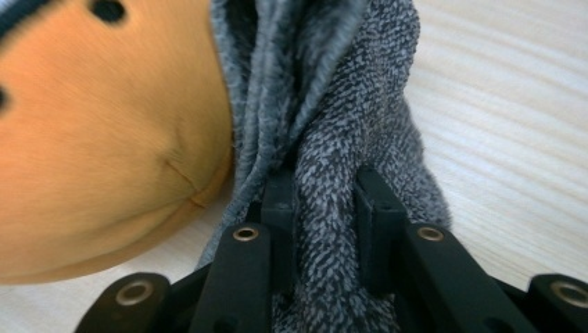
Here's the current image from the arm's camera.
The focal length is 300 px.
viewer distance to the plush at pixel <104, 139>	8 centimeters
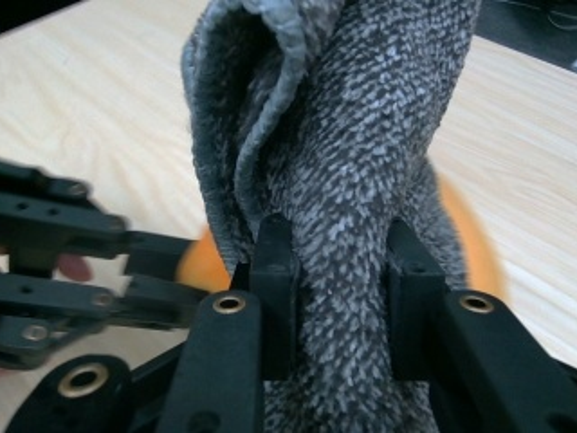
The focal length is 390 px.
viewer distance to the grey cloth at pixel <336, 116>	8 centimeters
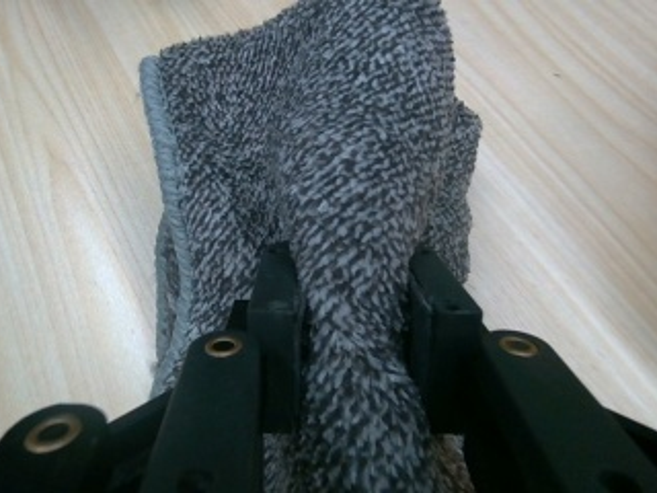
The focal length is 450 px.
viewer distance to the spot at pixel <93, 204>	15 centimeters
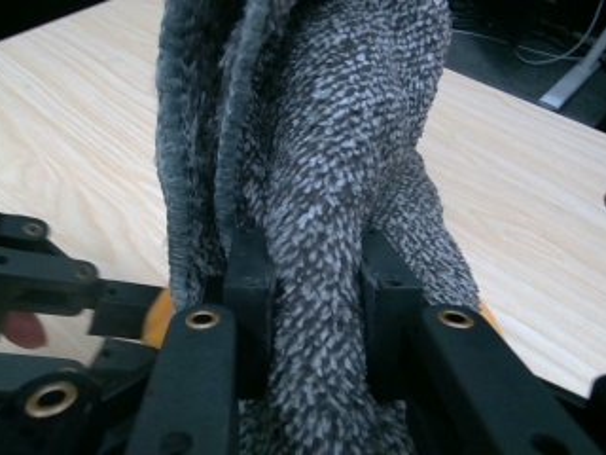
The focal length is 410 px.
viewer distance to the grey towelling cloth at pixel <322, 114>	8 centimeters
